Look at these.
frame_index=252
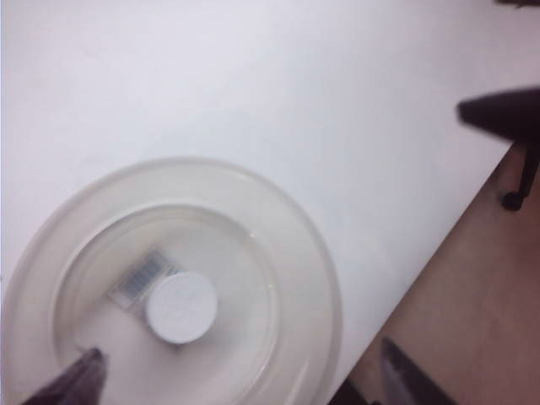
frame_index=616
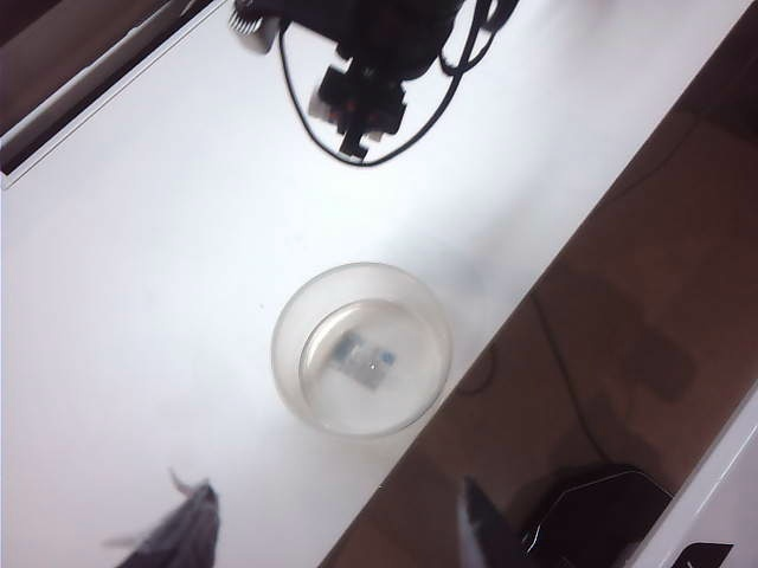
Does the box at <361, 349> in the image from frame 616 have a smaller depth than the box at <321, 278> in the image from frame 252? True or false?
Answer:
false
